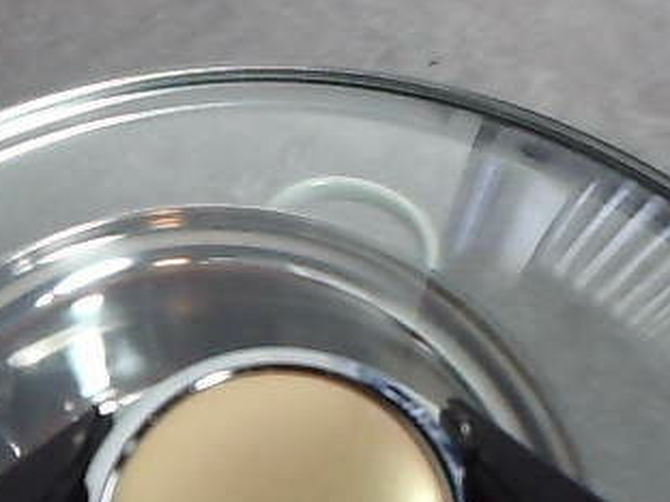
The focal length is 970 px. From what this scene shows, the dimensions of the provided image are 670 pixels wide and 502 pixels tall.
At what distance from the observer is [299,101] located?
0.196 meters

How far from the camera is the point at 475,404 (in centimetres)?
17.3

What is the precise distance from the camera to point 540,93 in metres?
0.589

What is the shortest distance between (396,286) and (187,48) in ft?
1.462

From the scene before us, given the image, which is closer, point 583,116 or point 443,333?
point 443,333

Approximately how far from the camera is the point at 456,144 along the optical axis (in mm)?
194

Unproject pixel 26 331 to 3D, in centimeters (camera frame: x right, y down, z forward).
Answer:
(-5.4, 1.4, 16.9)

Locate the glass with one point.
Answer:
[220, 153]

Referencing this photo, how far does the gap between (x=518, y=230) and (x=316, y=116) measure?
0.149 ft

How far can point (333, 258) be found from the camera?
0.595 feet

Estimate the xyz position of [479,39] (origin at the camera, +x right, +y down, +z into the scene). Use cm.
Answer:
(9.0, -13.2, 61.5)

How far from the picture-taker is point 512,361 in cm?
17.8

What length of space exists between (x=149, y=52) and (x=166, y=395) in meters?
0.513

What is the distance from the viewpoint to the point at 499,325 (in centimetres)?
18.1

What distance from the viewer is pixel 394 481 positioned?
103mm

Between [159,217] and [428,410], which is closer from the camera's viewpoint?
[428,410]

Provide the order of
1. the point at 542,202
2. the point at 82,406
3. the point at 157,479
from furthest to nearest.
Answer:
the point at 542,202
the point at 82,406
the point at 157,479

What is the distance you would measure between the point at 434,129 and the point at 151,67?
1.384ft
